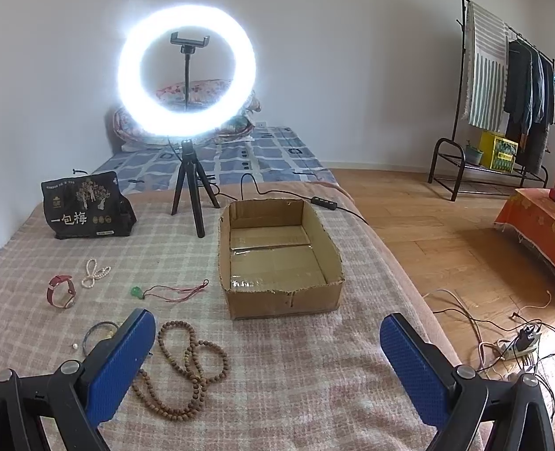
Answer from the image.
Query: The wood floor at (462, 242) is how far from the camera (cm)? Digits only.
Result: 115.8
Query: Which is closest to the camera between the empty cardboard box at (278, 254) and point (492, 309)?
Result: empty cardboard box at (278, 254)
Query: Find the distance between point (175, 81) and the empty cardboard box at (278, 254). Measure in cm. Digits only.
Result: 154.7
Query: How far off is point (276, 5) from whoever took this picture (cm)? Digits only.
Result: 133.6
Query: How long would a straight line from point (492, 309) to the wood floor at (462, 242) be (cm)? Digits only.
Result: 47.3
